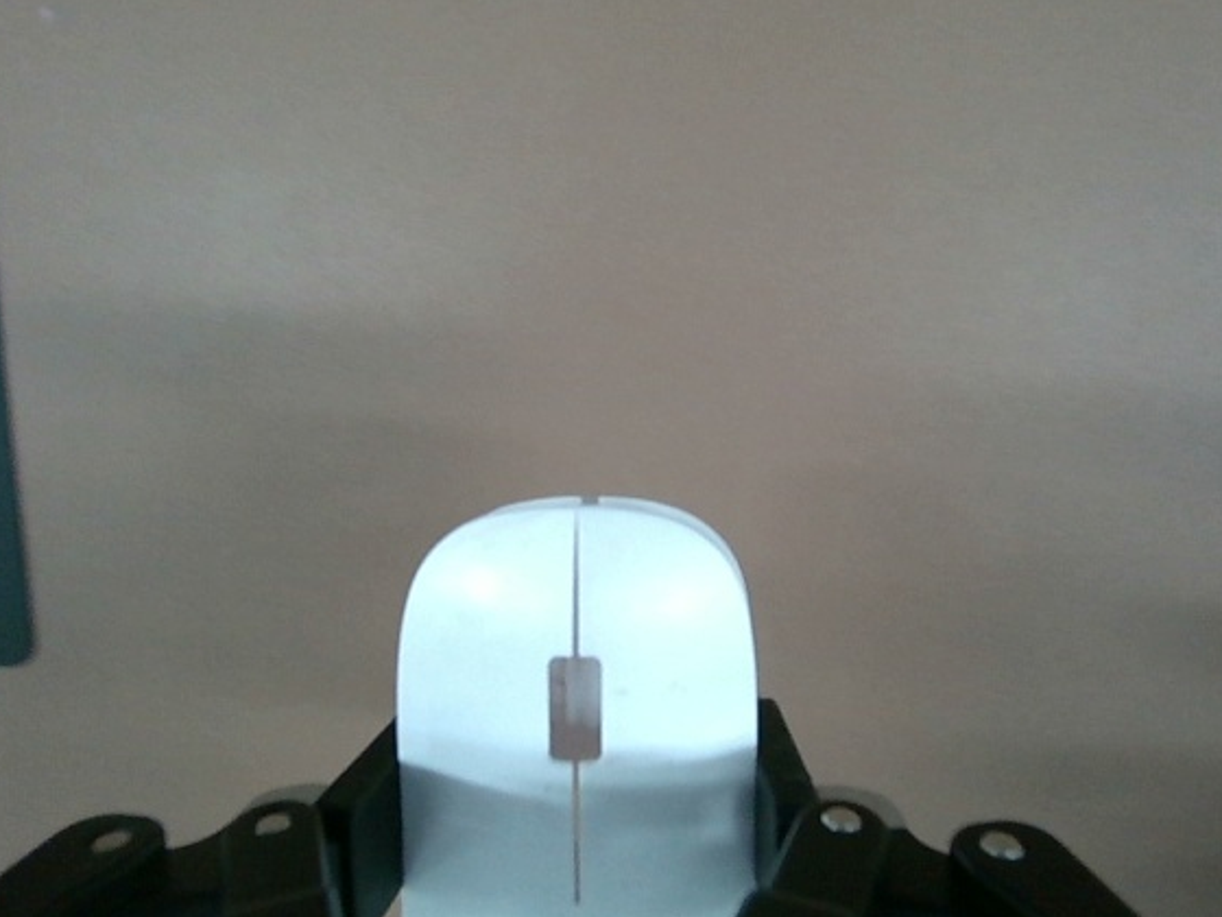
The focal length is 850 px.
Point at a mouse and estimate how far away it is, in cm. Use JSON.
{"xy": [579, 649], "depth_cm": 13.3}
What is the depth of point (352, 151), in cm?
31.5
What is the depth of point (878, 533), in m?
0.32
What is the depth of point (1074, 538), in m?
0.31
